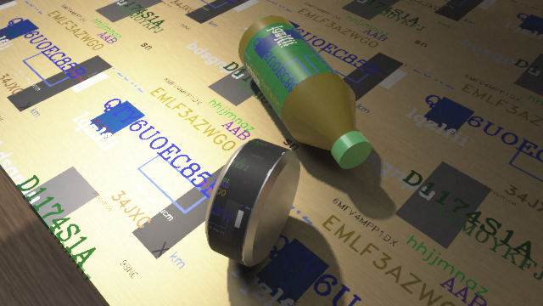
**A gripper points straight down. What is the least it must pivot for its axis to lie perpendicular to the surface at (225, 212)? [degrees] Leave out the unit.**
50

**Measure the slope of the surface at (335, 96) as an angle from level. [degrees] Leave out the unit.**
31

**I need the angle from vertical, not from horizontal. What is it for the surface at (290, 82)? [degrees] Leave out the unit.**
51

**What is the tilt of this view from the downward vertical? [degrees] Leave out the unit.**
42

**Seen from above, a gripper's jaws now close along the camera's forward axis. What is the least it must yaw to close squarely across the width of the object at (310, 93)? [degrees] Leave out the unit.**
65

